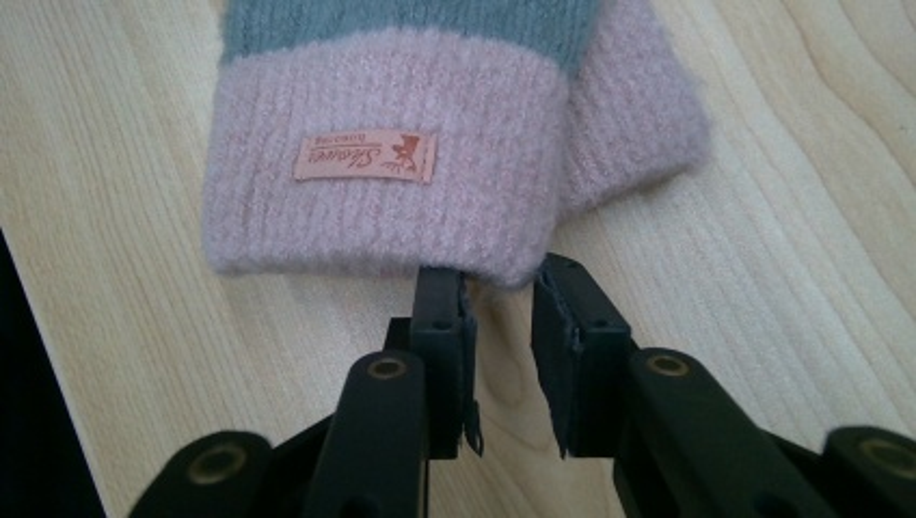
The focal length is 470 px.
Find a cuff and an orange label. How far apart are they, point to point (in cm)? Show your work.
Cuff: pixel (389, 188), depth ≈ 9.7 cm
Orange label: pixel (366, 156), depth ≈ 9.8 cm
Difference in the image plane ≈ 0.9 cm
Depth difference = 9.8 − 9.7 = 0.1 cm
Straight-line distance = √(difference in the image plane² + depth difference²) = √(0.9² + 0.1²) = 0.9 cm
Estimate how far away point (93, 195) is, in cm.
13.2
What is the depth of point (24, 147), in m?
0.134
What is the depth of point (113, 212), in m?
0.132
